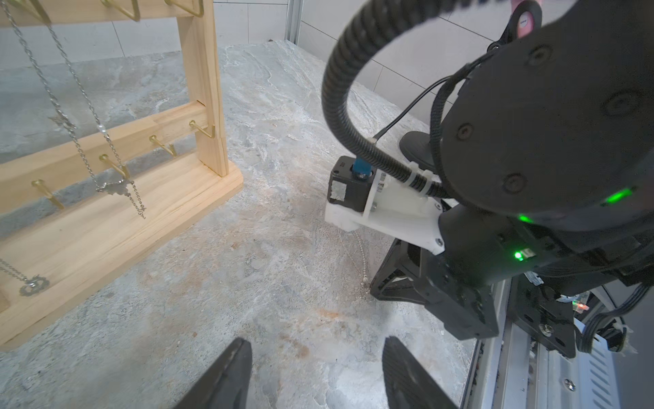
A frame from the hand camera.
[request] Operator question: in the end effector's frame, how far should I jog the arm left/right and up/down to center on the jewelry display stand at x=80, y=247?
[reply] left by 0.208 m / down by 0.026 m
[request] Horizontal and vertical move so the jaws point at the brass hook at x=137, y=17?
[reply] left by 0.112 m / up by 0.126 m
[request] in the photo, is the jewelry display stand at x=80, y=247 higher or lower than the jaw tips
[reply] higher
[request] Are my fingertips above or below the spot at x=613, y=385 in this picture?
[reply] above
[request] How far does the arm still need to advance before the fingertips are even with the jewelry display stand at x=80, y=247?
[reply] 0.104 m
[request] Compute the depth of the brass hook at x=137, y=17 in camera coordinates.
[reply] 0.142 m
